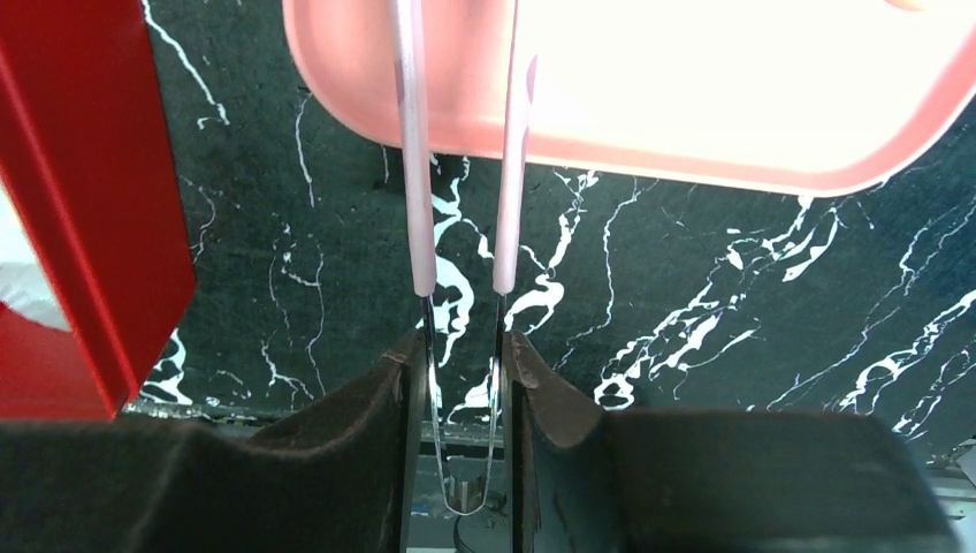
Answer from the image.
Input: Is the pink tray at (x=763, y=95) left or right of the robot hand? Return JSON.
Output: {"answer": "right"}
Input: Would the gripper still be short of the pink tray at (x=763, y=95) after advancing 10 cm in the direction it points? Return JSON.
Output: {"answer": false}
